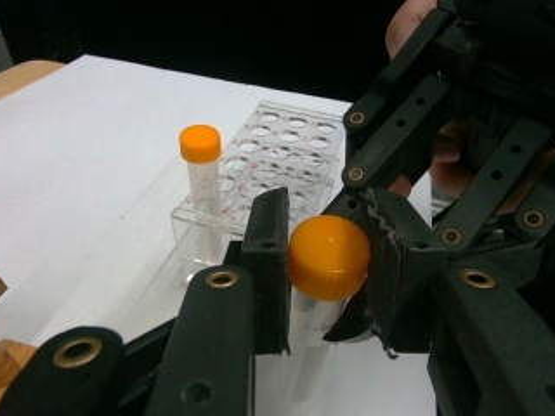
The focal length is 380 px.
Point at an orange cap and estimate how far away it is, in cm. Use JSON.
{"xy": [328, 243], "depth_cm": 8.5}
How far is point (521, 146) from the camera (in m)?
0.116
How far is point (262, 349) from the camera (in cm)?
8.2
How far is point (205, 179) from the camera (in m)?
0.205
